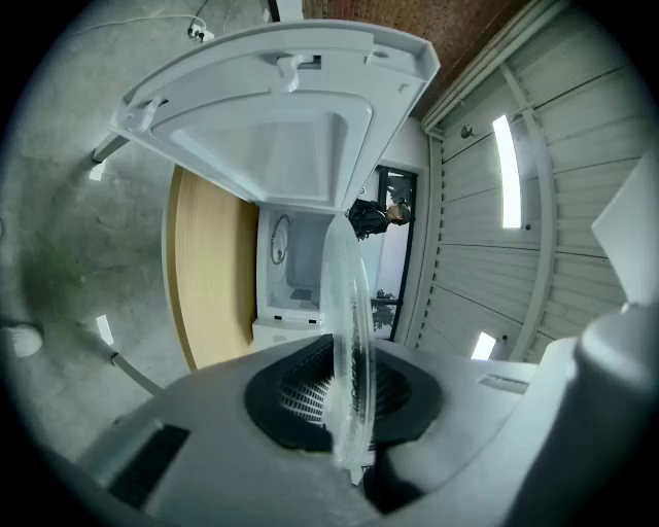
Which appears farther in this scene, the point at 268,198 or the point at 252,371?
the point at 268,198

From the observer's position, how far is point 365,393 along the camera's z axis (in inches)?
3.02

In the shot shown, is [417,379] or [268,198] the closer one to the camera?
[417,379]

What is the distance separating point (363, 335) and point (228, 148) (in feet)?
0.764

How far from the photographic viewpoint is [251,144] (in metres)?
0.139

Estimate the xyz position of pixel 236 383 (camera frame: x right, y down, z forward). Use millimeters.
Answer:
(-41, 52, 50)

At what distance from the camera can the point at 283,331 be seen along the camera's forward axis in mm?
402

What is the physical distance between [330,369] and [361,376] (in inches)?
1.04

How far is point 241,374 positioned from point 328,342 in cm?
5.8

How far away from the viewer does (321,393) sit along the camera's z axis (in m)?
0.088

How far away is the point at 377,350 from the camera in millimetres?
82

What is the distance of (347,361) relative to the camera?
0.093 m

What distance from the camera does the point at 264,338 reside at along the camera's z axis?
1.344 ft

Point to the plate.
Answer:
(345, 300)

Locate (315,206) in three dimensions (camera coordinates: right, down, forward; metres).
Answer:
(-0.041, -0.130, 0.353)

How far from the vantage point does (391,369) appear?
65 millimetres

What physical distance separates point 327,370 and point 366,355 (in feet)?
0.109
